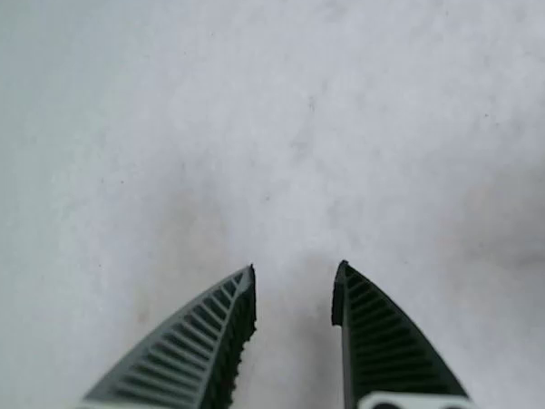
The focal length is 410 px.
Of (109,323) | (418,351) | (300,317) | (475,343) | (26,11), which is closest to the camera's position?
(418,351)

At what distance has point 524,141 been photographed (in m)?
0.123

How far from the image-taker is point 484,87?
0.132 m

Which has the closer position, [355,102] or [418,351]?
[418,351]

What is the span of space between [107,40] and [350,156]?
0.486ft

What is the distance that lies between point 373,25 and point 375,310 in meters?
0.107

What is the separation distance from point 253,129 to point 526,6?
0.334ft

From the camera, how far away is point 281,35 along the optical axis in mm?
170

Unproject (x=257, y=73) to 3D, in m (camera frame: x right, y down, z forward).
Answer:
(-0.006, -0.054, 0.170)

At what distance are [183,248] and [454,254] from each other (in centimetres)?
10.0

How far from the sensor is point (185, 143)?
0.177 m

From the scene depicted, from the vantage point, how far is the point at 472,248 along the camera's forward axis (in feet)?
0.401

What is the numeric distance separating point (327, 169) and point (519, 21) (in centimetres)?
7.8

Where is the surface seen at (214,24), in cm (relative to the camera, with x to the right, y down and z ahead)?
(-2.6, -8.1, 18.6)

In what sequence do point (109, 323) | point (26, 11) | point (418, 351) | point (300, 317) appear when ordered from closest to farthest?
point (418, 351), point (300, 317), point (109, 323), point (26, 11)

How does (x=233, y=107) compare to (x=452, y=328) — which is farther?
(x=233, y=107)

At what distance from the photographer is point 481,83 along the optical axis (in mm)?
133

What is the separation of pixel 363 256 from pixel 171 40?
136mm

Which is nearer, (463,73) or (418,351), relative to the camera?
(418,351)

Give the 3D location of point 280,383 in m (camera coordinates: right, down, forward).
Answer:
(0.003, 0.059, 0.136)

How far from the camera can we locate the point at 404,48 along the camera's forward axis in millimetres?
146

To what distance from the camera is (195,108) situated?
179mm

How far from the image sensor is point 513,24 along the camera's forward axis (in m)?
0.133
